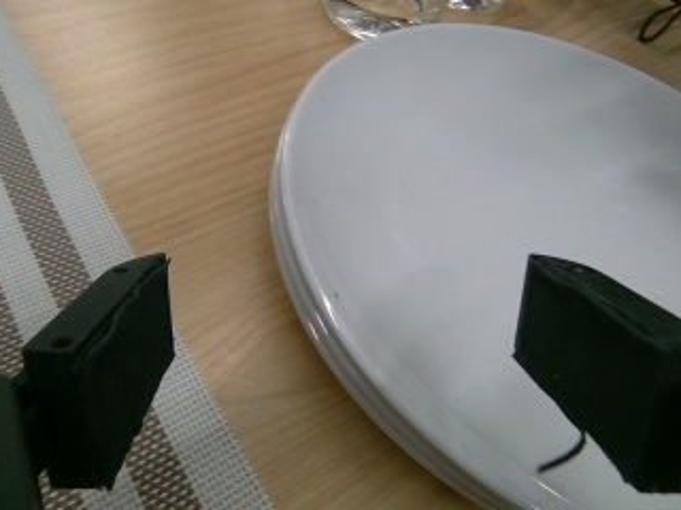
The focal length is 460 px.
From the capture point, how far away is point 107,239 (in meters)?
0.14

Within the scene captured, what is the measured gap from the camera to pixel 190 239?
0.15 metres

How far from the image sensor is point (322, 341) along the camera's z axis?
0.12 meters

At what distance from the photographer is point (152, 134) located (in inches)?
6.76

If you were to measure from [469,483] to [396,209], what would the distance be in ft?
0.30

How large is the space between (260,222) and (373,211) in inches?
1.56

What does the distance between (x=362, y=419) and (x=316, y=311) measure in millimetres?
35

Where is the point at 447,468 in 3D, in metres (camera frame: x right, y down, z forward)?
(0.025, 0.051, 0.111)

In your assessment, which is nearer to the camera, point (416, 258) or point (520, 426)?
point (520, 426)

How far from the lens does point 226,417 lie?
0.401ft

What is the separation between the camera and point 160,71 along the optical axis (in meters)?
0.19

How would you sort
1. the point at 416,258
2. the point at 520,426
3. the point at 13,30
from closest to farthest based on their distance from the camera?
the point at 520,426 < the point at 416,258 < the point at 13,30

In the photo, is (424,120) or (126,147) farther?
(424,120)

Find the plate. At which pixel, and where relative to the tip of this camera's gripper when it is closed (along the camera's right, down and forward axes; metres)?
(513, 160), offset (0.072, -0.047, 0.086)

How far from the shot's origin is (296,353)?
0.449 feet

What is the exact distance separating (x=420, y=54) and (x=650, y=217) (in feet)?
0.39

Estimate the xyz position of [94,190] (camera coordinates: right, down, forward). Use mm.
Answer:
(-84, -22, 152)

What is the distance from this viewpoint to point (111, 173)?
158mm
